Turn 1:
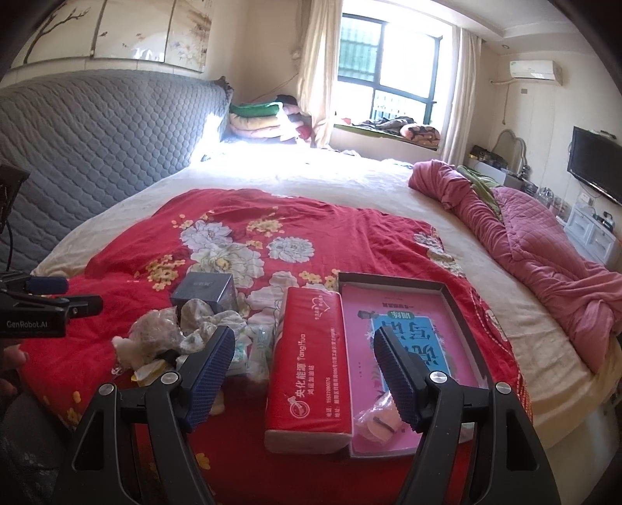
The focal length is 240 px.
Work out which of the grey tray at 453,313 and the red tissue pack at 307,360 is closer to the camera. That would be the red tissue pack.
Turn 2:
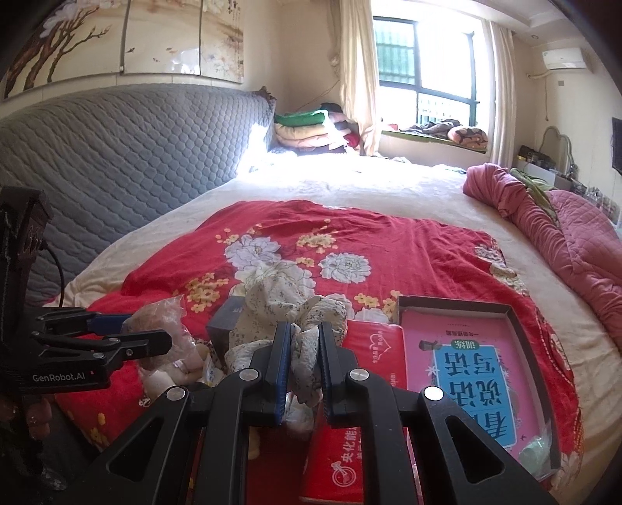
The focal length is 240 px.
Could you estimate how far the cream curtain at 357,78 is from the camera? Close to 196.5 cm.
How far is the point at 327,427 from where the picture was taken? I'd say 14.9 cm.
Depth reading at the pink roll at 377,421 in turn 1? The camera is 21.0 cm from the pink roll at 377,421 in turn 1.
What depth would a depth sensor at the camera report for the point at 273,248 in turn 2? Approximately 55.6 cm.
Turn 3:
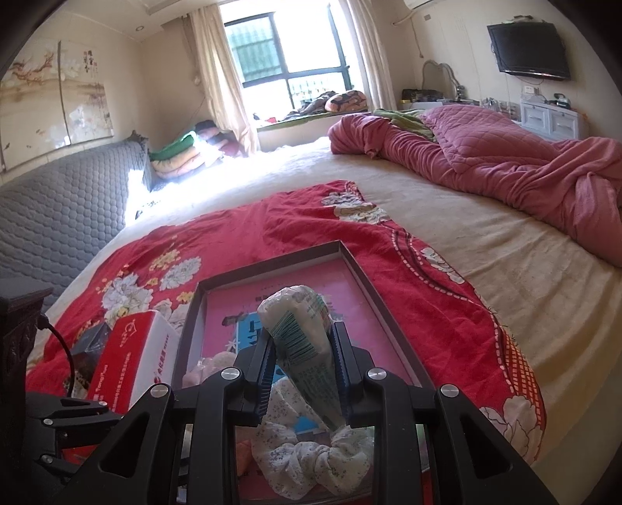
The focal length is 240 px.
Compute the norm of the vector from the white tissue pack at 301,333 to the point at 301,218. About 38.0 cm, straight-line.
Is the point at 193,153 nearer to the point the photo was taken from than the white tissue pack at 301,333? no
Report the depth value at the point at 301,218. About 46.3 cm.
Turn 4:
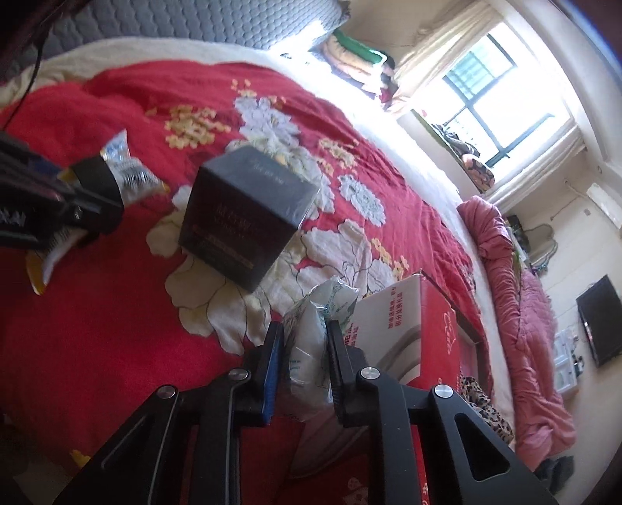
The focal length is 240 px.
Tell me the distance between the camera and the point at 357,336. 13.2 cm or so.
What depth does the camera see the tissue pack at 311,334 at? It's 10.9 cm away.
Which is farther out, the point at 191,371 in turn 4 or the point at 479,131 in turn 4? The more distant is the point at 479,131 in turn 4.
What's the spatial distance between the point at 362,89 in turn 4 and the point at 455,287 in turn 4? ~165.5 cm
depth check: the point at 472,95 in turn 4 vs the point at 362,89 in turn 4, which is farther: The point at 472,95 in turn 4 is the farther one.
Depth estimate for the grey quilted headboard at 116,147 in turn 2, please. Maybe 54.3 cm.
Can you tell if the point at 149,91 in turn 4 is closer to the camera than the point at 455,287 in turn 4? yes
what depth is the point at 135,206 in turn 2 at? The camera is 66.1 cm from the point at 135,206 in turn 2.
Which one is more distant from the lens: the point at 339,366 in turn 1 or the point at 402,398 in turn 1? Looks like the point at 339,366 in turn 1.
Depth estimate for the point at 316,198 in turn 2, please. Close to 84.5 cm.
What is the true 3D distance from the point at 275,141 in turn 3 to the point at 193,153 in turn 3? Estimated: 126.3 cm.
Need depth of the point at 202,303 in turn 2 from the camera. 39.1 cm, roughly.
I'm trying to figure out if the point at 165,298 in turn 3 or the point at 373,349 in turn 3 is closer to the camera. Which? Looks like the point at 373,349 in turn 3.
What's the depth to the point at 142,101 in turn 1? The depth is 68.3 cm.
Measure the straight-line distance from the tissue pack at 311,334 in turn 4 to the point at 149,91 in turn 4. ~33.7 cm
